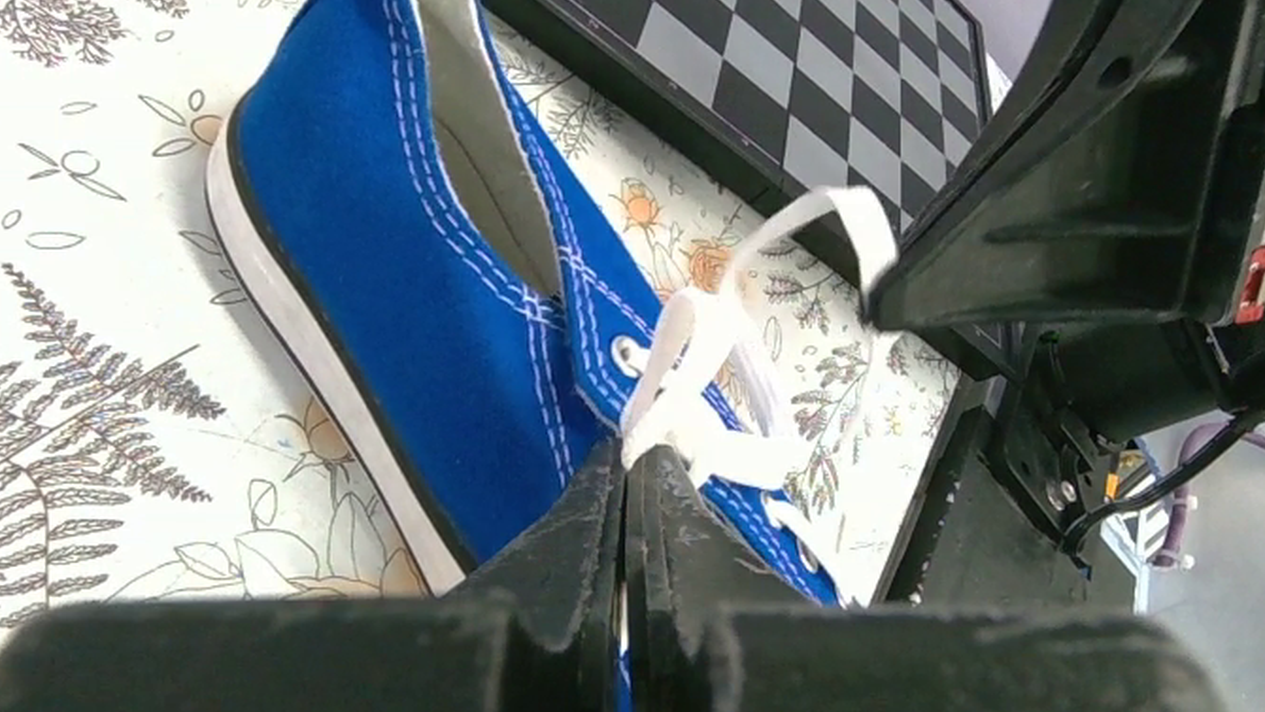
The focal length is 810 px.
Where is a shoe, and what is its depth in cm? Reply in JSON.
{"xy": [440, 276], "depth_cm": 15.9}
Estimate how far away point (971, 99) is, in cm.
48.7
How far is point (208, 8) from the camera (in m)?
0.214
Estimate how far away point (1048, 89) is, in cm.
20.5
